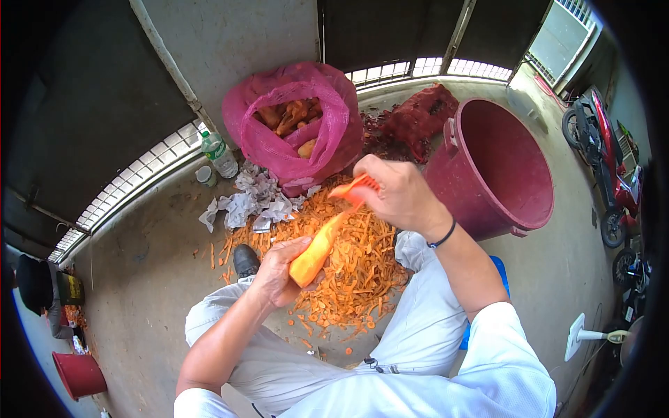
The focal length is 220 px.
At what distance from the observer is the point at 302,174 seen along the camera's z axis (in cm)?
69.7

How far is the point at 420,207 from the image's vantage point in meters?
0.26

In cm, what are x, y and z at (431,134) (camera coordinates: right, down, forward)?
(52.1, -40.3, 97.3)

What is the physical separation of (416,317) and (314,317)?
0.54 metres

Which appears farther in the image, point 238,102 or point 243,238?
point 243,238

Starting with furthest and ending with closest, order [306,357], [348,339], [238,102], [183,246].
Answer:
1. [183,246]
2. [348,339]
3. [238,102]
4. [306,357]

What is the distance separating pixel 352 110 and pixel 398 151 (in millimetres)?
447

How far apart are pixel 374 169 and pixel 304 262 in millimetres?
166

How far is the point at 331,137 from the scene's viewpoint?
0.59 metres

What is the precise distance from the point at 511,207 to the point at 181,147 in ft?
5.51

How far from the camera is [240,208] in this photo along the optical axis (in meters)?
0.87

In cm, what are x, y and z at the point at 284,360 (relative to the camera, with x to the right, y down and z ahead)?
(-9.9, 31.6, 36.9)

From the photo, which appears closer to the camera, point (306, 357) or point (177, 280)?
point (306, 357)

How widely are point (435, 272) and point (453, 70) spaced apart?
161.5 centimetres

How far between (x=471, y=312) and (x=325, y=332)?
0.63m

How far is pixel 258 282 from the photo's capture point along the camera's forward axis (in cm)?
29.2

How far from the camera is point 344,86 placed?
25.28 inches

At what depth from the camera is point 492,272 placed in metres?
0.26

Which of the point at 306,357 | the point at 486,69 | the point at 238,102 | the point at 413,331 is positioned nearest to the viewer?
the point at 413,331

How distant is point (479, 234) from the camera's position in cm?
54.1

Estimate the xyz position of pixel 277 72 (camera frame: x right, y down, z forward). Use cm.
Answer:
(-19.9, -51.6, 64.9)

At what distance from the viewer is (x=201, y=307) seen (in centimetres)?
34.9

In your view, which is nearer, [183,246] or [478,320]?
[478,320]
